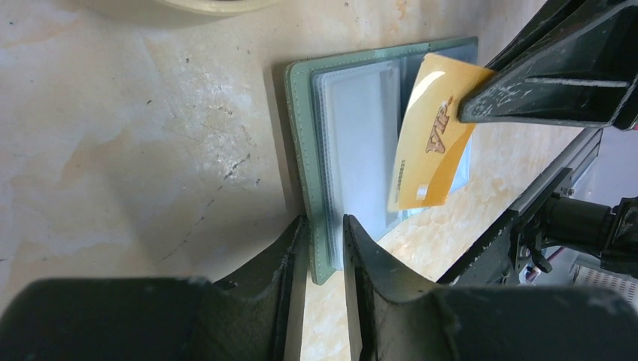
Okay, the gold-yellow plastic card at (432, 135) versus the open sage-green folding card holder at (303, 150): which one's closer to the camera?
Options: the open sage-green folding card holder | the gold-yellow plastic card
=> the open sage-green folding card holder
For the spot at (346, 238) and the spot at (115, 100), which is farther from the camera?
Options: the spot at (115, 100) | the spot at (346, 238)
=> the spot at (346, 238)
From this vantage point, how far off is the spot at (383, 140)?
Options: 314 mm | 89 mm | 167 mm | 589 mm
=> 167 mm
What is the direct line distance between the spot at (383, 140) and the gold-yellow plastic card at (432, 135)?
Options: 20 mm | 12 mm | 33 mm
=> 33 mm
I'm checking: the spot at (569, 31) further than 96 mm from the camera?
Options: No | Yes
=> Yes
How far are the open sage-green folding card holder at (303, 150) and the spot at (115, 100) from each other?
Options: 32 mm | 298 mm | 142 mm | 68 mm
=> 68 mm
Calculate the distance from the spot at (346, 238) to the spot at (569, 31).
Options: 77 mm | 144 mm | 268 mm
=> 144 mm
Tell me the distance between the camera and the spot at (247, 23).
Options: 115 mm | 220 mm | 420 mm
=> 115 mm
